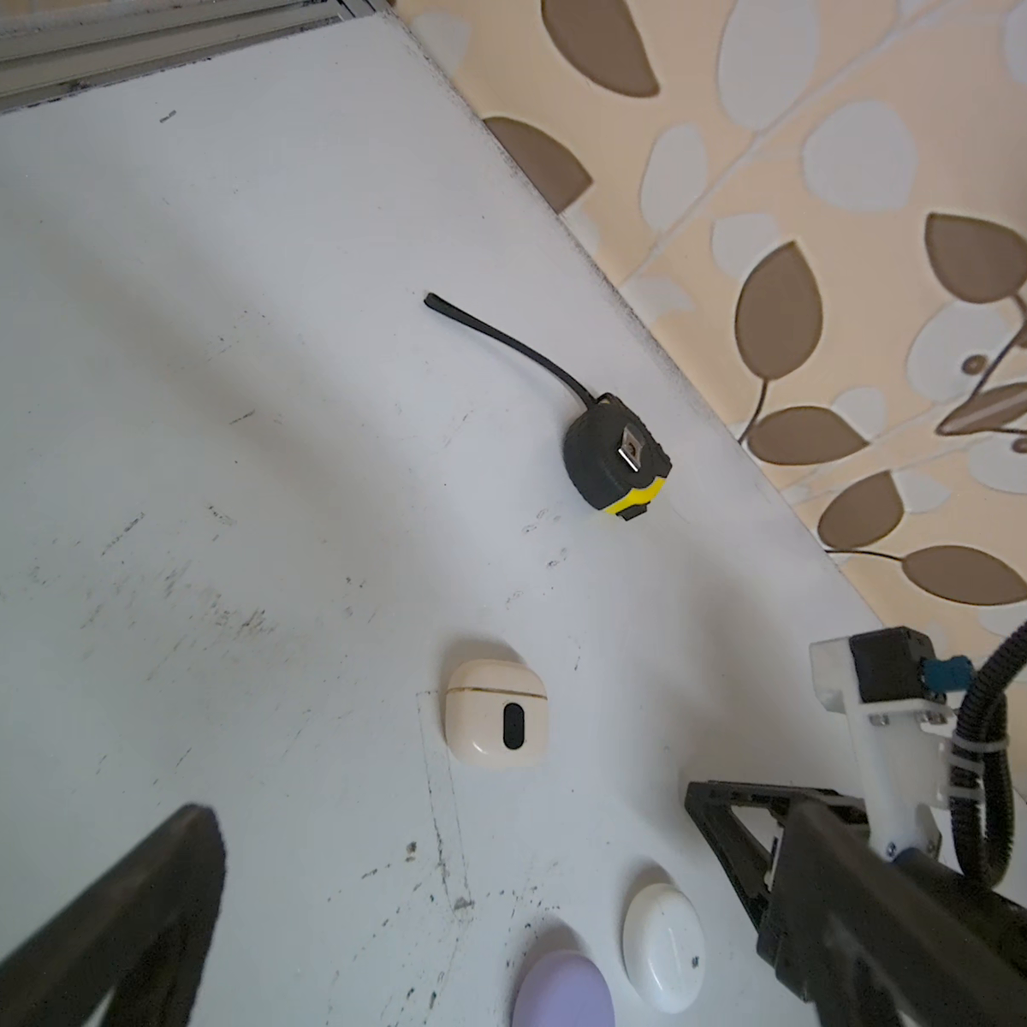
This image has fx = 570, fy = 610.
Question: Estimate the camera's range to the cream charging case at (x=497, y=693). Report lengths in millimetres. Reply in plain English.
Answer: The cream charging case at (x=497, y=693) appears at a camera distance of 263 millimetres.

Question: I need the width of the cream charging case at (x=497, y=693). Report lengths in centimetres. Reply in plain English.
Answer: The cream charging case at (x=497, y=693) has a width of 5.0 centimetres.

